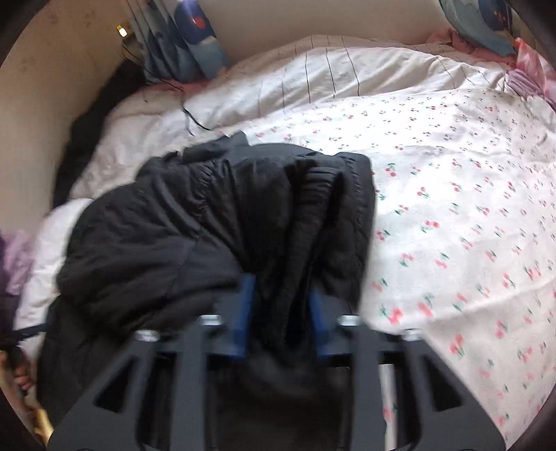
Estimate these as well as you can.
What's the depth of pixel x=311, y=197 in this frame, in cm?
13.4

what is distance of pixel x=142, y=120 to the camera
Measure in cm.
52.4

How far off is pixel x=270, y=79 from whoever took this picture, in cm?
43.2

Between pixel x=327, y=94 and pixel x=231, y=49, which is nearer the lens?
pixel x=327, y=94

